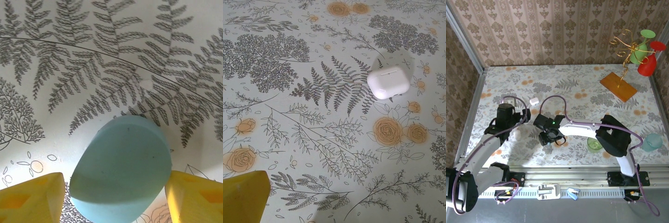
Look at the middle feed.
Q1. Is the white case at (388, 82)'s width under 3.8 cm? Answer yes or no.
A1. No.

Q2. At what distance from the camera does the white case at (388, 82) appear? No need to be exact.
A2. 0.25 m.

